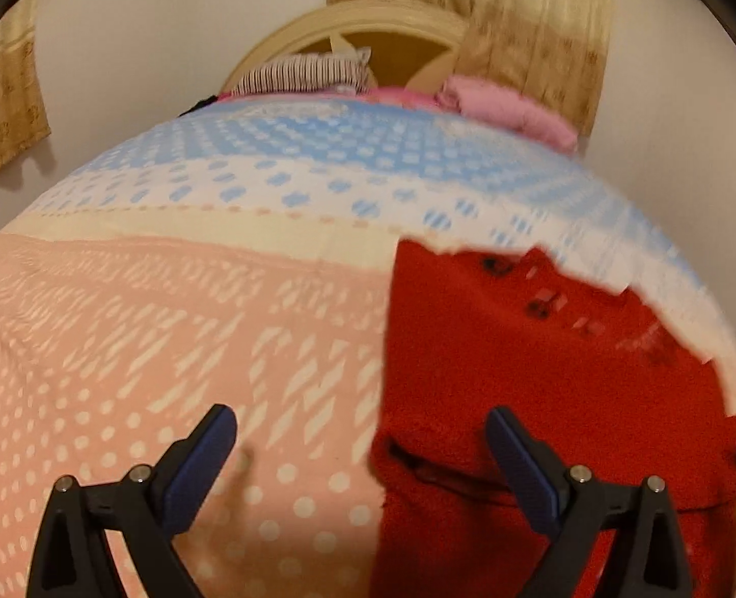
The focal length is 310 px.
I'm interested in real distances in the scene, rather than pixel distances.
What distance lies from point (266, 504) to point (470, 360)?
0.12 meters

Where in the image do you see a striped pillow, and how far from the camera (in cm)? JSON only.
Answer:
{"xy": [306, 74], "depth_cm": 110.0}

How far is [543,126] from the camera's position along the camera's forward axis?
936mm

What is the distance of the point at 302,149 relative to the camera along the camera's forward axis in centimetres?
44.1

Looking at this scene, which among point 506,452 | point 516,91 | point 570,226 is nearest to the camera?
point 506,452

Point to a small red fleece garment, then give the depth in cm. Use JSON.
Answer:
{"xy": [545, 380], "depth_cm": 14.7}

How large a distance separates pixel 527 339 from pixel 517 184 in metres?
0.40

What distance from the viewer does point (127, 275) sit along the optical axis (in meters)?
0.20

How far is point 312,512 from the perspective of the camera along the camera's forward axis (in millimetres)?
109

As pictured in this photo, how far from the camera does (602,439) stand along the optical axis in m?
0.12

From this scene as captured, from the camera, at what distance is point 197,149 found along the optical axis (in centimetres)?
44.5

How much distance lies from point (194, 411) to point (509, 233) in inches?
13.10

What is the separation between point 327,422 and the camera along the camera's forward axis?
5.65 inches

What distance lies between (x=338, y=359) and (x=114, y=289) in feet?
0.64

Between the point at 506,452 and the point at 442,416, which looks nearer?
the point at 506,452

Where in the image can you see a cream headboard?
(367, 28)

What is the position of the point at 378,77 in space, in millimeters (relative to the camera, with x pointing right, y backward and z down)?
(62, -1301, -1137)

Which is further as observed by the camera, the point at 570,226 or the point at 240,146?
the point at 240,146

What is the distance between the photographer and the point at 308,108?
767 millimetres

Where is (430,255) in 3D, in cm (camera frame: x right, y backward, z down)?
(4.3, -21.2, -3.0)
